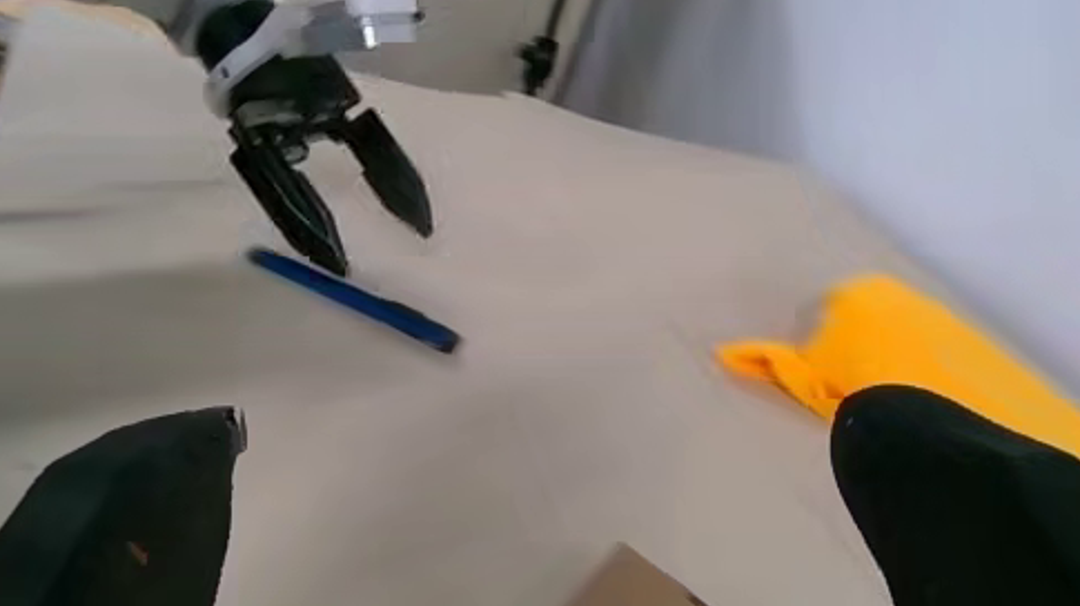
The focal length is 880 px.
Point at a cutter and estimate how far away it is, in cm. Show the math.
Location: (357, 304)
Endpoints: (252, 249), (458, 344)
Size in pixels = √((458 - 252)² + (344 - 249)²) = 227 px
Actual size ≈ 12.7 cm
Distance from the camera = focal length × actual size / size in pixels = 880 × 12.7 / 227 = 49.2 cm
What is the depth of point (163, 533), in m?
0.08
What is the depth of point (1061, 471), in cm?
7.2
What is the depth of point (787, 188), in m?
0.94
